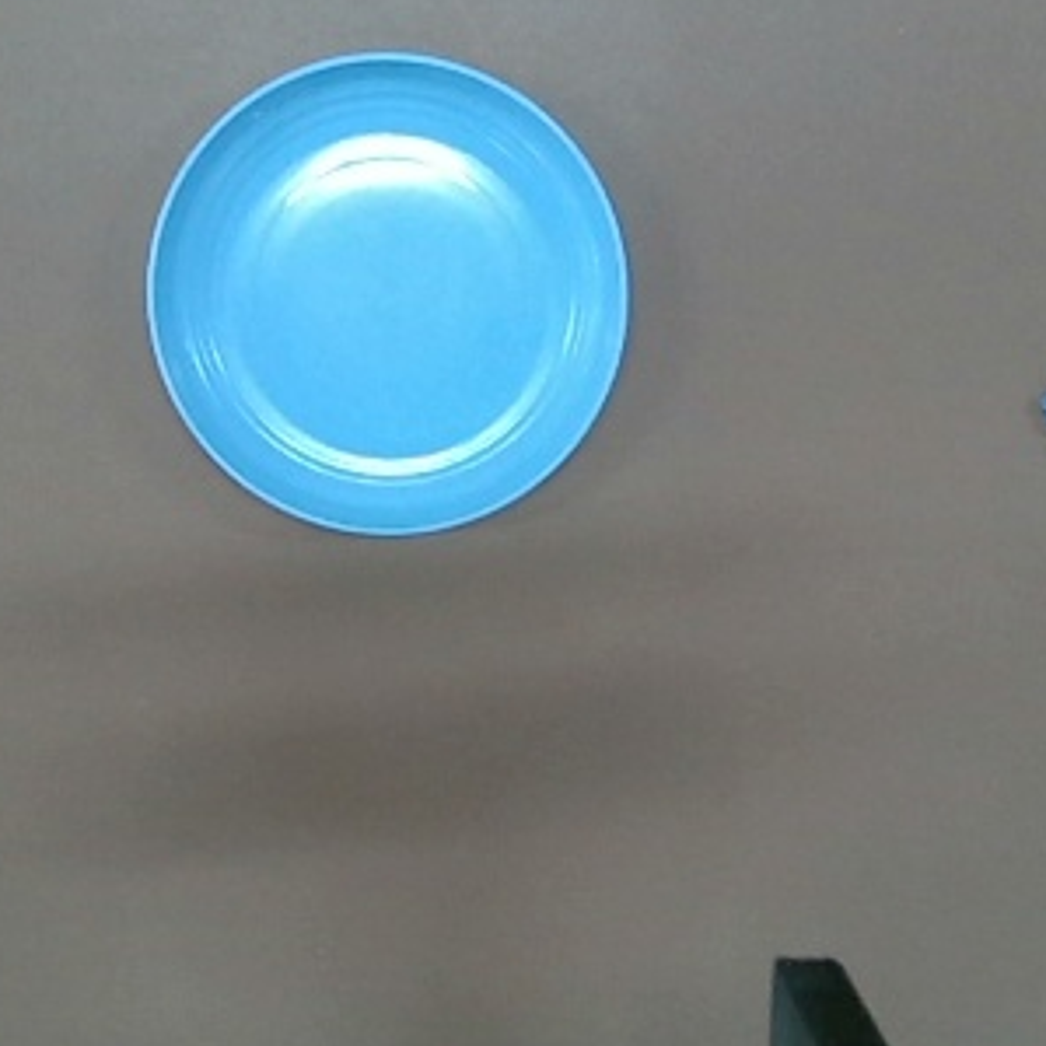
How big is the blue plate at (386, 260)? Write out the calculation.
Real size ≈ 19.6 cm
Edges: (386, 57), (386, 533)
Apparent size = 533 − 57 = 476 px
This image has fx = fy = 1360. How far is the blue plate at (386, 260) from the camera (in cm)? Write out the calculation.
Distance = focal length × real size ÷ apparent size = 1360 × 19.6 ÷ 476 = 56.0 cm
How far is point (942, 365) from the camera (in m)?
0.600
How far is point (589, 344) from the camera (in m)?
0.572
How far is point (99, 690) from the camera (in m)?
0.606
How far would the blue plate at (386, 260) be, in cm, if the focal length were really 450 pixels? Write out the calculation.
Distance = focal length × real size ÷ apparent size = 450 × 19.6 ÷ 476 = 18.5 cm
